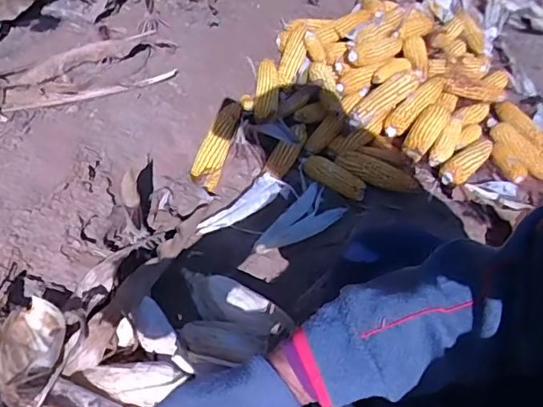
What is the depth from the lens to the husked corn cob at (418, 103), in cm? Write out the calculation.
Opposite edges: (385, 134), (442, 77)
Actual span across the view: about 18.2 cm
Span in the image = sqrt((442 - 385)^2 + (134 - 77)^2) = 81 px
Focal length: about 510 px
Depth = focal length * actual span / span in the image = 510 * 18.2 / 81 = 114.6 cm
